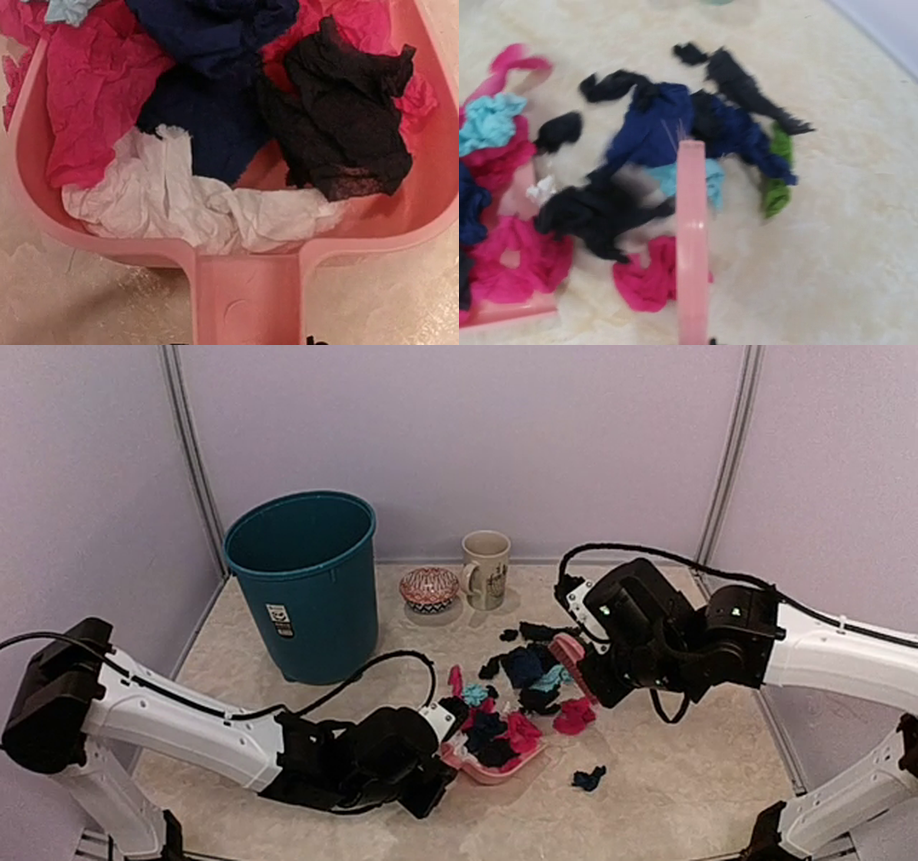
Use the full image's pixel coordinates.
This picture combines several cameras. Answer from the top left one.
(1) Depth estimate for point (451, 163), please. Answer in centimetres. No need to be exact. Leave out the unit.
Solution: 12
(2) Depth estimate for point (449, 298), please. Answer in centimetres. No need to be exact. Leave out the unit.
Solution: 15
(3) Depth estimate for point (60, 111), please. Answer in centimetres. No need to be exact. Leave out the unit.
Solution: 12
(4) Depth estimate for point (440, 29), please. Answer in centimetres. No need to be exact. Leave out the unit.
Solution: 19
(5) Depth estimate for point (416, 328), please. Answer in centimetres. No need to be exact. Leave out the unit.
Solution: 15
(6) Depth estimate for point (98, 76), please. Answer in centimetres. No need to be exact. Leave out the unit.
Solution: 12
